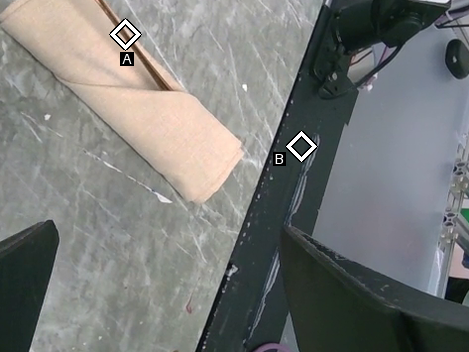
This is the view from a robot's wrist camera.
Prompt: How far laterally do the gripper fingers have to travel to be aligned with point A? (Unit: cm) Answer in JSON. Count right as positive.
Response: {"right_cm": -4.9}

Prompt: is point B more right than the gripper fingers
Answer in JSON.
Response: {"value": true}

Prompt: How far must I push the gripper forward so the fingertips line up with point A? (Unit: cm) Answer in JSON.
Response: {"value_cm": 25.3}

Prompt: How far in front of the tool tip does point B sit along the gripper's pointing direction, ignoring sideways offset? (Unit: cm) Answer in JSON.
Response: {"value_cm": 30.2}

